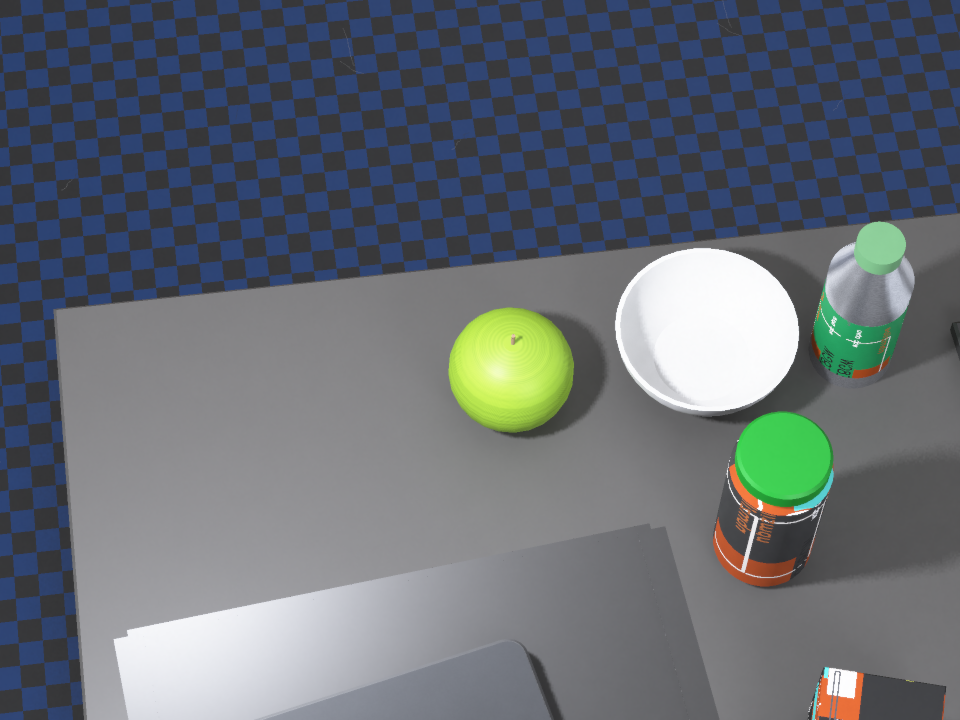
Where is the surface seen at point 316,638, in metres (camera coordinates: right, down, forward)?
(-0.081, 0.138, 1.444)

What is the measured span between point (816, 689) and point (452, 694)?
402mm

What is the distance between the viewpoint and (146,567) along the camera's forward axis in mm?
1833

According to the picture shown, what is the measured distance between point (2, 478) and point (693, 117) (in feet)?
2.575

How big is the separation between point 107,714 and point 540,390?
0.333 m

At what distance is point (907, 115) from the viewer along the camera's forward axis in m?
2.975

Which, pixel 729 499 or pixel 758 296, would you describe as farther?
pixel 758 296

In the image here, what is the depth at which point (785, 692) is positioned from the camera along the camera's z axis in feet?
5.916

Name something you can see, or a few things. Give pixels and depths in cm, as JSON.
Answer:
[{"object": "jar", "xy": [773, 498], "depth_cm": 171.8}]

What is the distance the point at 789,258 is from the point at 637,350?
0.429 ft

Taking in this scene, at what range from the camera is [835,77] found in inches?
117.88

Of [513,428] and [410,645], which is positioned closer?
[410,645]

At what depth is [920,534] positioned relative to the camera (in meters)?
1.853

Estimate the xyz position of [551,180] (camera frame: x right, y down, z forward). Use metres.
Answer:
(0.072, -0.180, 2.932)

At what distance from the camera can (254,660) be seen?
1.438 m

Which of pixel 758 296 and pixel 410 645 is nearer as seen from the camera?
pixel 410 645

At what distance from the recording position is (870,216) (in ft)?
9.582

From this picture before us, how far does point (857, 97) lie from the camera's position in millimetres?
2984
